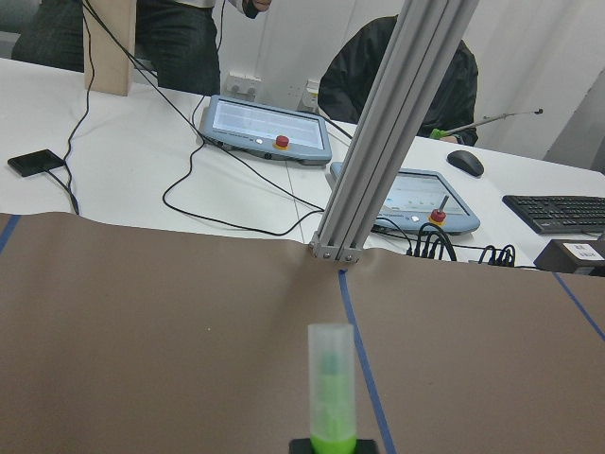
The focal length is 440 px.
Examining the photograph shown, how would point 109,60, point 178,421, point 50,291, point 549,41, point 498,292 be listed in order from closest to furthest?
point 178,421 → point 50,291 → point 498,292 → point 109,60 → point 549,41

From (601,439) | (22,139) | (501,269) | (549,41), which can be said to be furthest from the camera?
(549,41)

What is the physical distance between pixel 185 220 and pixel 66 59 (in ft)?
2.216

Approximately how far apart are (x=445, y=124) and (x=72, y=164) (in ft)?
4.361

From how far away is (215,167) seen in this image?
90.6 cm

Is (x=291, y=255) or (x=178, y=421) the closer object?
(x=178, y=421)

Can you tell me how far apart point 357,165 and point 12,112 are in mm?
740

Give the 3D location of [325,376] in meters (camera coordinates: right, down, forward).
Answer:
(0.008, 0.052, 0.154)

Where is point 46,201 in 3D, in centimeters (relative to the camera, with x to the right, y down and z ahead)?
(-40.6, -4.3, 69.5)

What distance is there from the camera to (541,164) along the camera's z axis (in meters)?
1.452

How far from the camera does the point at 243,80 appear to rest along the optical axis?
2.394 metres

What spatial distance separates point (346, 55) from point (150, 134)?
2.963 feet

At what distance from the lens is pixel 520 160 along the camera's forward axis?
1.430 m

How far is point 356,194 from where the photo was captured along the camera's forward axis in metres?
0.551

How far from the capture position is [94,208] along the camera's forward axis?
71.4 cm

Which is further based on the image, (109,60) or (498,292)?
(109,60)

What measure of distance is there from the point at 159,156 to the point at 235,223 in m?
0.238

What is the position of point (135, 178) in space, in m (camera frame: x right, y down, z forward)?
(-0.307, -0.093, 0.806)

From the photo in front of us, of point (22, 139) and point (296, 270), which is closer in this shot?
point (296, 270)

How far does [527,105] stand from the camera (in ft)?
7.377

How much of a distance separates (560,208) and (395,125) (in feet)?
2.938

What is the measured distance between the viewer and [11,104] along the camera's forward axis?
0.881 metres

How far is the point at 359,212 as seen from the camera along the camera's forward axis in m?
0.567
